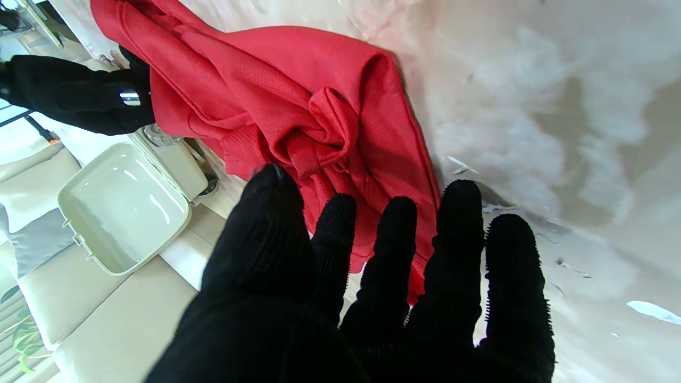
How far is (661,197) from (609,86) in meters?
0.04

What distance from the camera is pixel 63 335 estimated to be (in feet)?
1.64

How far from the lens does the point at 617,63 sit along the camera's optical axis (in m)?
0.07

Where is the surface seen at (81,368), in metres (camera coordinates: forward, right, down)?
(0.470, -0.433, 0.284)

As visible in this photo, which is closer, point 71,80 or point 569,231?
point 569,231

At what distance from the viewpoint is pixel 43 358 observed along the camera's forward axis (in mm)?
475

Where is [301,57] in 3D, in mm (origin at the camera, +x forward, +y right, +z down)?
(142, -21, -68)

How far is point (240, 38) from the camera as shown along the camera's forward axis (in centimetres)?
16.7

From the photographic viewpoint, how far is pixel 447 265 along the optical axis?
0.366 feet

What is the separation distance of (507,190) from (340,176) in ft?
0.29

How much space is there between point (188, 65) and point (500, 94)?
0.630 ft

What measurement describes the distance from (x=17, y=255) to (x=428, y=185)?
2.890 ft

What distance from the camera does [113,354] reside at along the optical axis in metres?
0.49

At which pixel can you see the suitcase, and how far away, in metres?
(125, 204), 0.634 metres

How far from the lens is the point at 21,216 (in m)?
0.68

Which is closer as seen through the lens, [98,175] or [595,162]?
[595,162]

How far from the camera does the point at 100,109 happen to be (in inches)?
11.08

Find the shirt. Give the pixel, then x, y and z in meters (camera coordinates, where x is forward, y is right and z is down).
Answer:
(297, 101), at (0.154, -0.025, -0.050)

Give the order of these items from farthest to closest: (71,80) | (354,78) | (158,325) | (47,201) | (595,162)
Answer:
(47,201), (158,325), (71,80), (354,78), (595,162)
